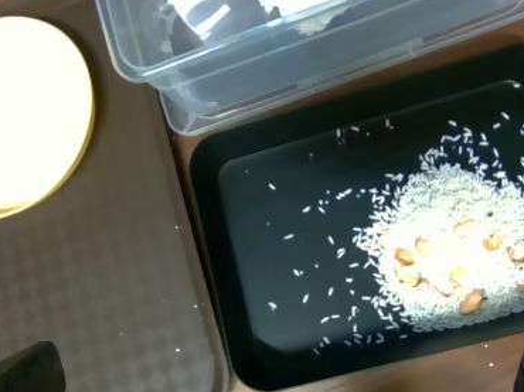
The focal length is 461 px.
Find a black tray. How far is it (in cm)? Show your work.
Location: (259, 346)
Opposite edges: (381, 87), (447, 350)
Span in the image = sqrt((447 - 381)^2 + (350 - 87)^2) = 271 px
True span ≈ 19.6 cm
Depth = focal length * true span / span in the image = 461 * 19.6 / 271 = 33.3 cm
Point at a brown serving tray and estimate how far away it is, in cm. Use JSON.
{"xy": [48, 303], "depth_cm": 37.6}
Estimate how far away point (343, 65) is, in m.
0.35
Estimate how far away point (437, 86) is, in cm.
34.4
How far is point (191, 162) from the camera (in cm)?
35.7
